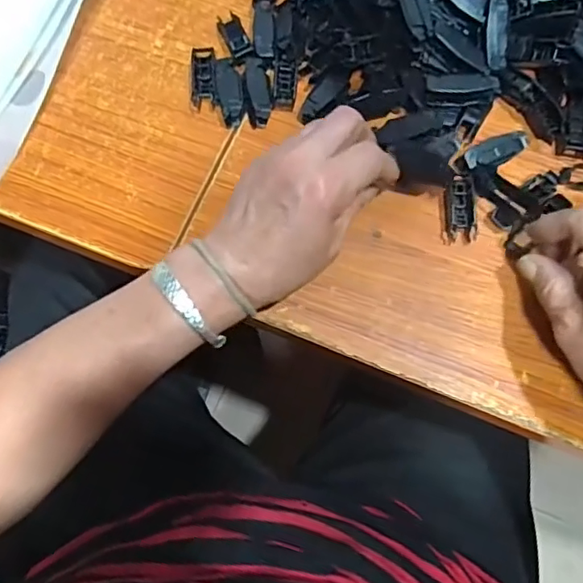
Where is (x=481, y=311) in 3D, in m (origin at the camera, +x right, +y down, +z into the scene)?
(0.125, 0.013, 0.371)

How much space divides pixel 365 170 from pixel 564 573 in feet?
2.569

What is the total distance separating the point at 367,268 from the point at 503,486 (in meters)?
0.220

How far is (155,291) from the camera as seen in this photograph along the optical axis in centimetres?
32.0

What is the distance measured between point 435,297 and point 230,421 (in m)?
0.609

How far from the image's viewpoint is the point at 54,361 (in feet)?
1.008

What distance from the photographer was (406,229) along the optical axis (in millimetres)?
390

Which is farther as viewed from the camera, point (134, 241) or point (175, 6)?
point (175, 6)

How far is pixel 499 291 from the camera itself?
0.374 m

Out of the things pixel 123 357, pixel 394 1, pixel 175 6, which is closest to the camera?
pixel 123 357

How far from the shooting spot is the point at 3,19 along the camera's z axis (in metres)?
0.457

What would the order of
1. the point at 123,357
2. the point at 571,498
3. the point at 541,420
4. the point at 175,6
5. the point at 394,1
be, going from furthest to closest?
1. the point at 571,498
2. the point at 175,6
3. the point at 394,1
4. the point at 541,420
5. the point at 123,357

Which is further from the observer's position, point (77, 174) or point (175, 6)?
point (175, 6)

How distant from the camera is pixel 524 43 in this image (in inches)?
15.43

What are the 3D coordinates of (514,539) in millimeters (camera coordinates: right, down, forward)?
(173, 191, 435)

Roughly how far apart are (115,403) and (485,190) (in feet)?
0.907

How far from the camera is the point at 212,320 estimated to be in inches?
12.58

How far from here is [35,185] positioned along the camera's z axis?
0.401 m

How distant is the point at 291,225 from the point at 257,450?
0.666m

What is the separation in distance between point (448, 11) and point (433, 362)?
0.243m

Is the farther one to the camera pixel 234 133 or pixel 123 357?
pixel 234 133

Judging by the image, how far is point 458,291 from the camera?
0.375 m

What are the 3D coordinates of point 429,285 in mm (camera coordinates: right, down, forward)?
(92, -4, 377)
